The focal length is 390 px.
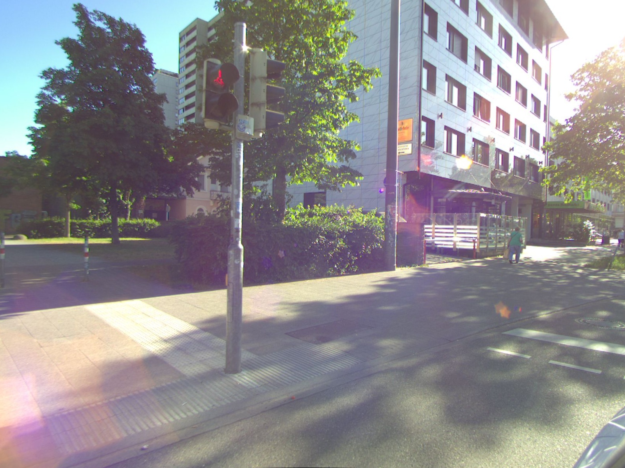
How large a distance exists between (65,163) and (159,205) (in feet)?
93.0

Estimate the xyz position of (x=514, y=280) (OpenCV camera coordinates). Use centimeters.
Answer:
(558, 124, 1078)

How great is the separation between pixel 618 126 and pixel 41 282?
22.5 m

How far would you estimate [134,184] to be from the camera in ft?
58.5

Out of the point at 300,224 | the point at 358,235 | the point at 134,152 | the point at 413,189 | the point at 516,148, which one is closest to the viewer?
the point at 300,224

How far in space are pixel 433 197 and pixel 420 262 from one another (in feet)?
37.8

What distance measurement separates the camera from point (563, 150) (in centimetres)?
2004

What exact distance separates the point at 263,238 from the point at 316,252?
6.50ft

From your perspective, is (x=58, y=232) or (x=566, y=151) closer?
(x=566, y=151)

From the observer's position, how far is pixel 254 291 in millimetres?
8072

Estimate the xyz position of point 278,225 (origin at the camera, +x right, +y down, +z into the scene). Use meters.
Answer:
(-0.89, -0.22, 10.07)

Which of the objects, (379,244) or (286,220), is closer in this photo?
(286,220)

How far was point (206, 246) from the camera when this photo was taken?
8.79m

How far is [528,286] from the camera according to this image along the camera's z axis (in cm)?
992

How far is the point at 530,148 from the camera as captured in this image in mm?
34471

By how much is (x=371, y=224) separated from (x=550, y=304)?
6196 millimetres

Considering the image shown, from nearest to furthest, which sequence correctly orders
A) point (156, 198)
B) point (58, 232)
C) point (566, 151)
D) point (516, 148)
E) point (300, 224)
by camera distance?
point (300, 224)
point (566, 151)
point (58, 232)
point (516, 148)
point (156, 198)

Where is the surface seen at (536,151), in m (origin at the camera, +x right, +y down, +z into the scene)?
(20.58, -7.31, 35.69)

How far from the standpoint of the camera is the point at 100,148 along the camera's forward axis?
52.5 feet

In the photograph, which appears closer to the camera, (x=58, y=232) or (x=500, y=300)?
(x=500, y=300)

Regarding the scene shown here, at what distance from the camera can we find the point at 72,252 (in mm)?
13796

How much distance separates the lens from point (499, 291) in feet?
29.4

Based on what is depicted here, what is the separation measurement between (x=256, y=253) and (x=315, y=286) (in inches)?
66.0
